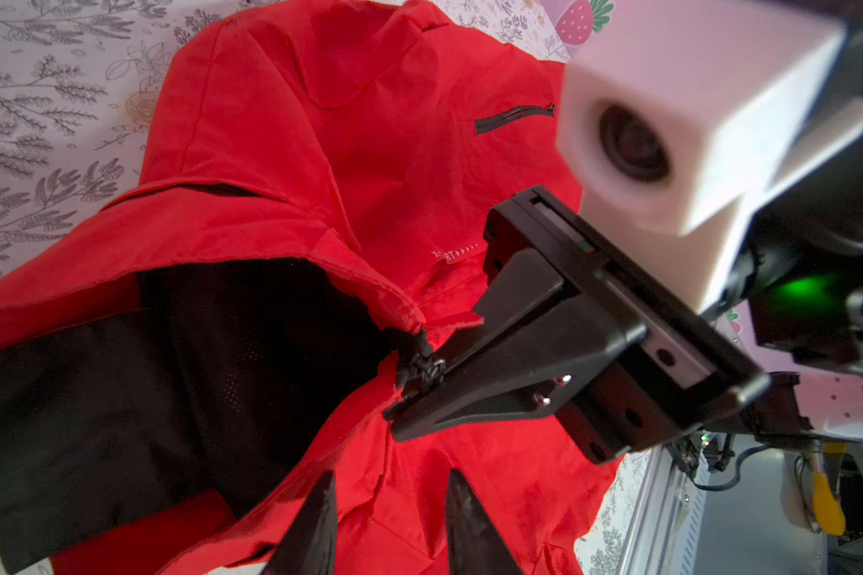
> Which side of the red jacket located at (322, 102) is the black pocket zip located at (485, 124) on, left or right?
Right.
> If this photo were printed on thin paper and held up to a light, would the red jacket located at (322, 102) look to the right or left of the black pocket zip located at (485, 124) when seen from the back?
Right.
